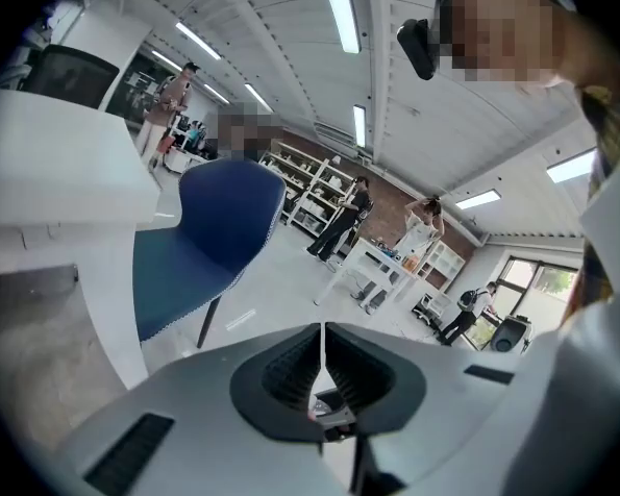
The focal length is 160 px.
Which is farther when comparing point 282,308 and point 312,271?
point 312,271

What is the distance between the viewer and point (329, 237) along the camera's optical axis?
8.802 ft

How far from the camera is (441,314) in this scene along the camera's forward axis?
279.5cm

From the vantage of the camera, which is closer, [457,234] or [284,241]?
[284,241]

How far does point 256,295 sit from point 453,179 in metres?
3.891

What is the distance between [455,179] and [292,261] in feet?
11.432

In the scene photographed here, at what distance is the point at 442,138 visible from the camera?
167.4 centimetres

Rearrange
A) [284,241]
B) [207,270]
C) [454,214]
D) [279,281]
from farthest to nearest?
1. [454,214]
2. [284,241]
3. [279,281]
4. [207,270]

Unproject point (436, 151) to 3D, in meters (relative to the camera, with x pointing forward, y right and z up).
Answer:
(2.036, 2.220, 1.722)

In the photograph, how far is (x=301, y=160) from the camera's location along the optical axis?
396.1cm

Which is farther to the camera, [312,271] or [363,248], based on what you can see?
[312,271]

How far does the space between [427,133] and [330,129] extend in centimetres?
243.0

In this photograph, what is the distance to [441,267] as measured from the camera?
3.285 meters

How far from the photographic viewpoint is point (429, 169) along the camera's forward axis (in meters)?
2.606

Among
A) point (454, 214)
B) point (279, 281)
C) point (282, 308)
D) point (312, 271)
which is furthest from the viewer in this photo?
point (454, 214)

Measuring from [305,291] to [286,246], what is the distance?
103.9 centimetres

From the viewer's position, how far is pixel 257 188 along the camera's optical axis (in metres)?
0.495

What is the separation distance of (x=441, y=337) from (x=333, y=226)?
3.450 meters

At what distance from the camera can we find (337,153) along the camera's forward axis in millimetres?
3913

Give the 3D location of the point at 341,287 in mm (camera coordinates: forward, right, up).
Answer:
(2246, 457, -578)

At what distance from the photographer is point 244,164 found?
0.532 m

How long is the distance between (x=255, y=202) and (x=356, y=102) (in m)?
3.177

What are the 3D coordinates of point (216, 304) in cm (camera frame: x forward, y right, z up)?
(50.5, -33.7, -20.4)
